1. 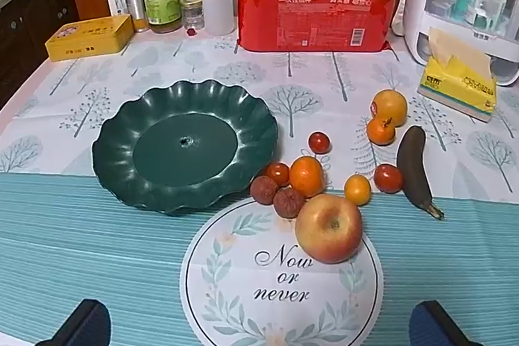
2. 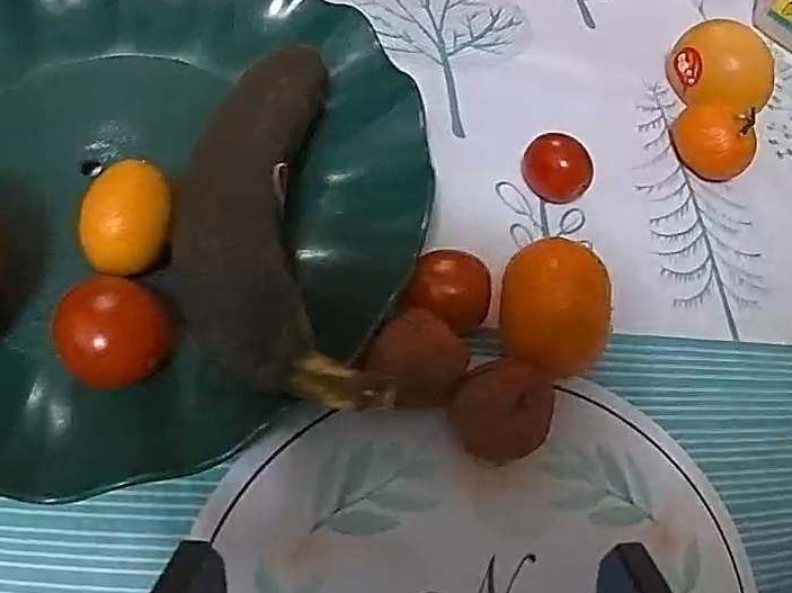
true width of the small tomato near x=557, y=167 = 2.9 cm
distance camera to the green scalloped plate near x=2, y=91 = 23.7 cm
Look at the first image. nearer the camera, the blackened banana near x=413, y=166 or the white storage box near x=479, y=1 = the blackened banana
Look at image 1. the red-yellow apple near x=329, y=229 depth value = 33.0 cm
